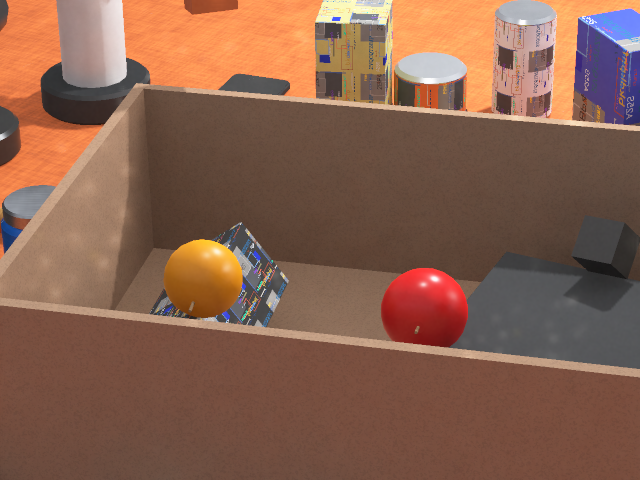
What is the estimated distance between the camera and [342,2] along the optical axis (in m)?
1.822

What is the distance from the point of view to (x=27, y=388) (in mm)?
1363

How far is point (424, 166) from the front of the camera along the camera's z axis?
1640mm

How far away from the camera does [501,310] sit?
4.973 feet

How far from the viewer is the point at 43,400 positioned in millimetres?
1365

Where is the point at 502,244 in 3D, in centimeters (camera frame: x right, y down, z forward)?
(16.6, 0.4, 166.0)

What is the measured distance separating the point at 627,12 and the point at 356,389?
0.697m

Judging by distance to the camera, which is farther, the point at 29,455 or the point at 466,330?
the point at 466,330

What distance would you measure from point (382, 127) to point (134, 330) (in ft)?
1.325

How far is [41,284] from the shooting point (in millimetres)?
1455

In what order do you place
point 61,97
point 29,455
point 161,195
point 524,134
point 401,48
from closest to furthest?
point 29,455, point 524,134, point 161,195, point 61,97, point 401,48

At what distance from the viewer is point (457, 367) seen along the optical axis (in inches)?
49.92

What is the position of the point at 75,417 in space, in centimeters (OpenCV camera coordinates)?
(-18.3, 13.3, 136.6)

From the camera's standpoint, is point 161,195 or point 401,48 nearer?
point 161,195

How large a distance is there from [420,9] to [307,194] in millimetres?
665

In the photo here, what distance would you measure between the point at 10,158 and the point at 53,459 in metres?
0.595

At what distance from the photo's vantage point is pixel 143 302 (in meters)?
1.658
